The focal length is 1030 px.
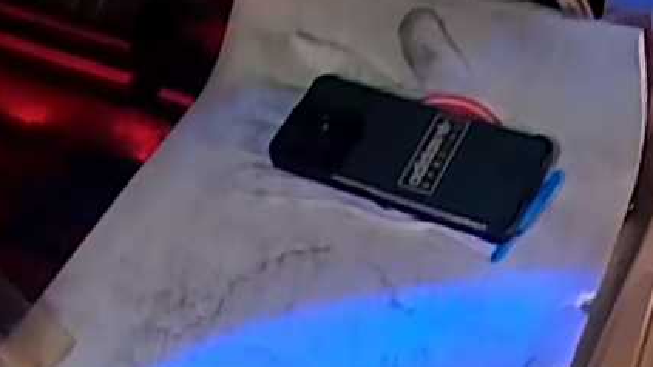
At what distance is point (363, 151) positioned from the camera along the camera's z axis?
66.4cm

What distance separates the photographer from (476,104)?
661mm

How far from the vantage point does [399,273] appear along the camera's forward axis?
1.970 ft

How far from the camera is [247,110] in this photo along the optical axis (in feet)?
2.30

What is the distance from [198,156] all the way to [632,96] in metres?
0.28

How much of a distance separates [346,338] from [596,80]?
0.715 ft

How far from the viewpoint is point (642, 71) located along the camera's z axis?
61.1 centimetres

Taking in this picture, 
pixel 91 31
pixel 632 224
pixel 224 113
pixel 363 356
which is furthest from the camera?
pixel 91 31

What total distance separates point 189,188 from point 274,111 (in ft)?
0.27

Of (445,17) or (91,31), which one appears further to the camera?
(91,31)

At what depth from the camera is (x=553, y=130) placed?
0.64 meters

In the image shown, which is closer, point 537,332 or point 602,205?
point 537,332

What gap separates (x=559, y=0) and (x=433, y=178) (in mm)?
129

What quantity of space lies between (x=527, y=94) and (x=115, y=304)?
11.19 inches

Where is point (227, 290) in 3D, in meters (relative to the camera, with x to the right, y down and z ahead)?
(-0.058, 0.064, 0.608)

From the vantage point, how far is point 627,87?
615 millimetres

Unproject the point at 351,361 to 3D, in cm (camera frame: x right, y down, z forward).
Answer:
(1.4, 9.8, 56.5)

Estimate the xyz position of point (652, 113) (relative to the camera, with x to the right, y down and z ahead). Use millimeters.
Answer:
(208, -45, 656)

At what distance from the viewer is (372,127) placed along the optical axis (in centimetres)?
67.1

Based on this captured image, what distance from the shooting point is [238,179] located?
2.155 feet

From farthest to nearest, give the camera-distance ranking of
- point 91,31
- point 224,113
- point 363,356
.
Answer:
1. point 91,31
2. point 224,113
3. point 363,356

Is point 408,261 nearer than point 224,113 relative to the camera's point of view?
Yes

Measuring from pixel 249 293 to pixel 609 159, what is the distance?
0.24 m
